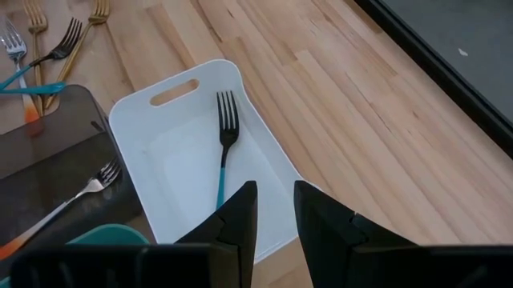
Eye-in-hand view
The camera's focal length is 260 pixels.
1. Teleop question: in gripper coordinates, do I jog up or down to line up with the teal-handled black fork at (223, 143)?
down
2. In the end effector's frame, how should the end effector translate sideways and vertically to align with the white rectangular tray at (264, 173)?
right 0.1cm, then down 8.5cm
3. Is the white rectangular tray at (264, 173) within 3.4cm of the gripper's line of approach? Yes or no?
no
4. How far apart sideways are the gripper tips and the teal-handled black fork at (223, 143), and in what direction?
left 4.9cm
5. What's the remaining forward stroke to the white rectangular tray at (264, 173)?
18.7cm
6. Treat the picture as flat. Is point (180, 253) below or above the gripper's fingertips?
below
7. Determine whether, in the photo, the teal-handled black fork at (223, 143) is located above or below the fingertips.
above
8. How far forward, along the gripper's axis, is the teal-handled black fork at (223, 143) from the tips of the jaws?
20.4cm
